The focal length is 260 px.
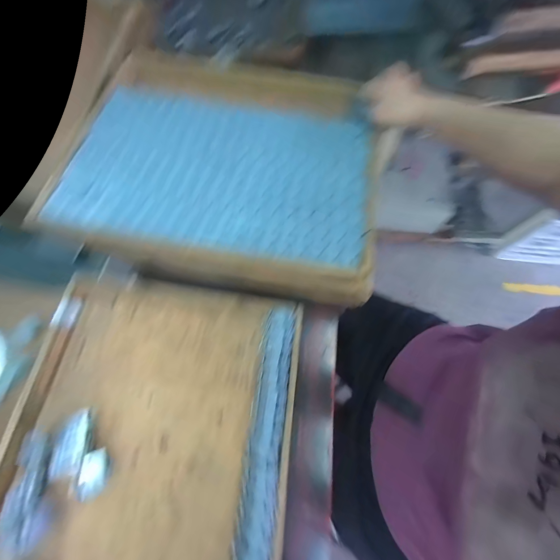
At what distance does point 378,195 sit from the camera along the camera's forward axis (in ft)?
3.69

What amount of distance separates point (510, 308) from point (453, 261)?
31.6 centimetres

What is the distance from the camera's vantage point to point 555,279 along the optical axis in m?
1.12

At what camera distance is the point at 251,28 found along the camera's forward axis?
83.6cm

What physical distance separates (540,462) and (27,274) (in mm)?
725

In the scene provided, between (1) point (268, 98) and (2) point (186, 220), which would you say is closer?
(2) point (186, 220)

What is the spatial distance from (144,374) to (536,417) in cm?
47.9

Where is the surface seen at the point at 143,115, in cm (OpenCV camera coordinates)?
(-23.0, -27.7, 43.3)

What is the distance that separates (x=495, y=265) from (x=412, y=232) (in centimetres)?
41.7

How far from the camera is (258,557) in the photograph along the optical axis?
1.068ft

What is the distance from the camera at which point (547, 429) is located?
17.9 centimetres

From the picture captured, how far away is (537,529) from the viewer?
0.16 metres

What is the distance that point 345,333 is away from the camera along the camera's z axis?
50.6 cm

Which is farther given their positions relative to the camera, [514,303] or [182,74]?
[514,303]

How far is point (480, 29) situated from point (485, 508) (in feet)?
2.94

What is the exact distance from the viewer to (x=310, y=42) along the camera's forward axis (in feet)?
2.67

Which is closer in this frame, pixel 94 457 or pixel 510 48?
pixel 94 457

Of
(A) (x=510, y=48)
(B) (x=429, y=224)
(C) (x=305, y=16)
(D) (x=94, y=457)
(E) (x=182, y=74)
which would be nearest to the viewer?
(D) (x=94, y=457)

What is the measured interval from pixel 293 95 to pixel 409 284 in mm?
1045

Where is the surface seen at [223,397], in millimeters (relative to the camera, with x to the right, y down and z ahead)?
(-94, 198, 432)

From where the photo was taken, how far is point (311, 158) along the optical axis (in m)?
0.41

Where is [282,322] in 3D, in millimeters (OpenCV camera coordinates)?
(4, 70, 423)

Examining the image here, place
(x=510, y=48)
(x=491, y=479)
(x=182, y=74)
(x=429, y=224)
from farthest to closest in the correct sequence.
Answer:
1. (x=429, y=224)
2. (x=510, y=48)
3. (x=182, y=74)
4. (x=491, y=479)
